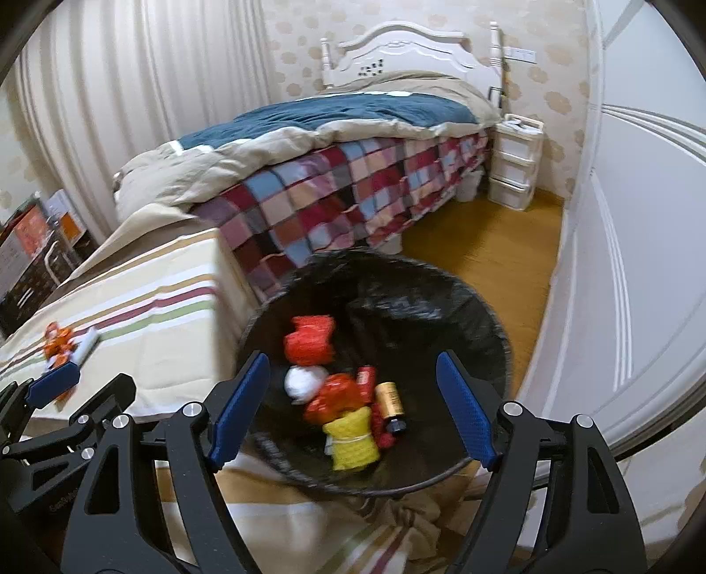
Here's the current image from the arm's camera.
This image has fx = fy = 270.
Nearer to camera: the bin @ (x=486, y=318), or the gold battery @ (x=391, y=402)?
The bin.
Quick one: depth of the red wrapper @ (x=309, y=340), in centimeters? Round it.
29 cm.
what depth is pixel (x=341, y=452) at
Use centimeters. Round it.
25 cm.
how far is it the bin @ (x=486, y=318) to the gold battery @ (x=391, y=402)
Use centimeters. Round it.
15 cm.
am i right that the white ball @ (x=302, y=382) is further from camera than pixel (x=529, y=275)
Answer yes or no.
No.
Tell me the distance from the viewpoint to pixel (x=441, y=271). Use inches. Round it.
12 in.
